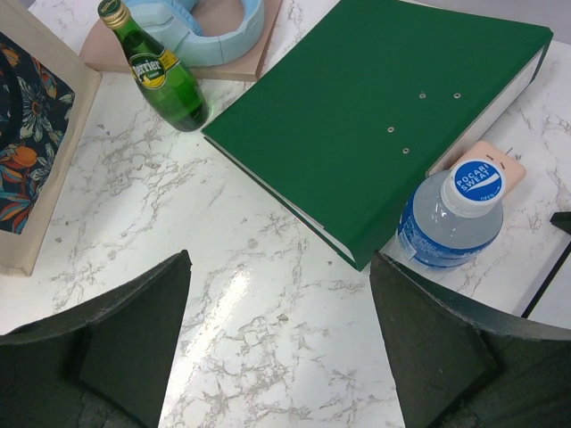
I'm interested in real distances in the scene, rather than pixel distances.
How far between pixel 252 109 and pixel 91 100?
0.283 metres

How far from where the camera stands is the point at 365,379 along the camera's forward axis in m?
0.357

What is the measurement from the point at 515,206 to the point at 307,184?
232mm

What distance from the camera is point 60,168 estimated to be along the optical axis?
0.515 meters

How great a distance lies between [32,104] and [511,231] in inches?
24.18

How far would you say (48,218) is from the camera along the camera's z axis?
1.640 ft

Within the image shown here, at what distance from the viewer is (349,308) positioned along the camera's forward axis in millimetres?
382

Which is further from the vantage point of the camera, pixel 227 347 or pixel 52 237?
pixel 52 237

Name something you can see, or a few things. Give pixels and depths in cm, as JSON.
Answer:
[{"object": "green binder", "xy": [384, 107], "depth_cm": 38.8}]

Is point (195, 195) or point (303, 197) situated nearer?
point (303, 197)

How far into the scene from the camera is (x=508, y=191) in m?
0.337

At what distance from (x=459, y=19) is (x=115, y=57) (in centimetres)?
49.4

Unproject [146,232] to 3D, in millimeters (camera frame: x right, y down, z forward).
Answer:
(-183, 23, 463)

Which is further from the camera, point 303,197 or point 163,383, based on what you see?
point 303,197

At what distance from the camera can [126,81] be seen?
22.01 inches

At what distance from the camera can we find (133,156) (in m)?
0.508

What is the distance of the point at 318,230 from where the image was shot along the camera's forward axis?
0.405 metres

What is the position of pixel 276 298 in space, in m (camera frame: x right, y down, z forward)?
(-0.009, 0.096, 0.402)
